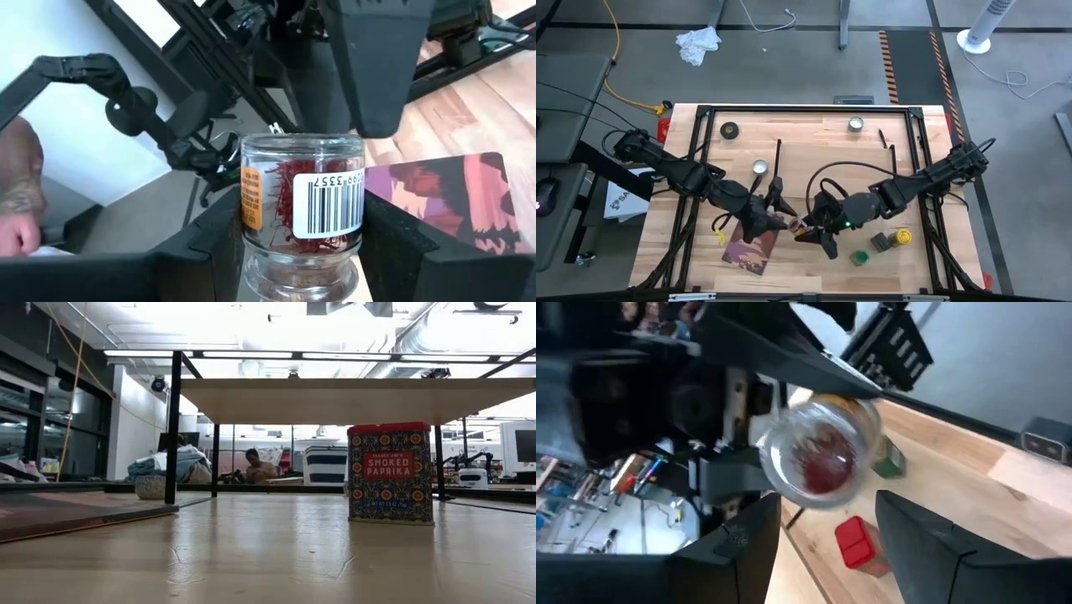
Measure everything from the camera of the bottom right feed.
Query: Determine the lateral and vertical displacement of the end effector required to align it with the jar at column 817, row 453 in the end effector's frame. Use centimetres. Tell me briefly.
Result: Shift it 1 cm to the left and 2 cm up.
